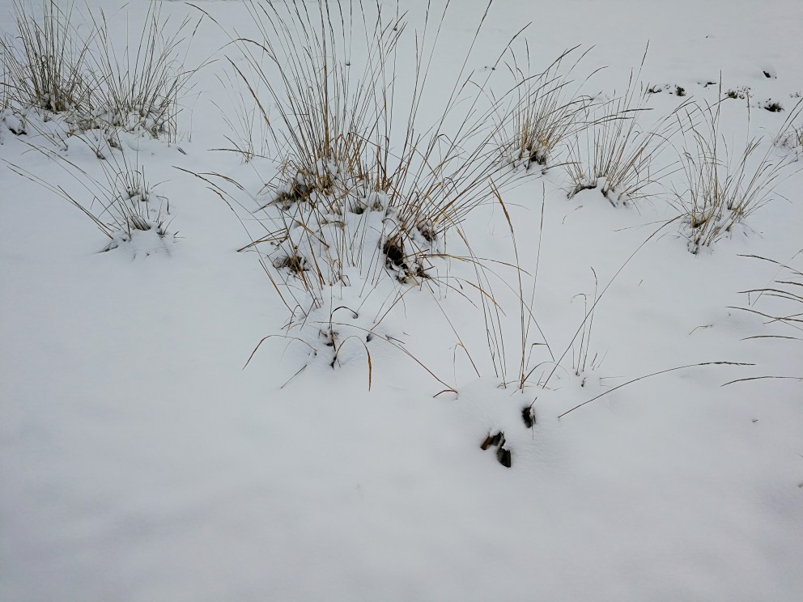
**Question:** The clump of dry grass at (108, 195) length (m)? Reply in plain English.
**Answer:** In the real world, the longest dimension of the clump of dry grass at (108, 195) is about 0.450 m.

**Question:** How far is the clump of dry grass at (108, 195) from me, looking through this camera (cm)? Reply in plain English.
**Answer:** The clump of dry grass at (108, 195) sits 136.1 cm from the camera.

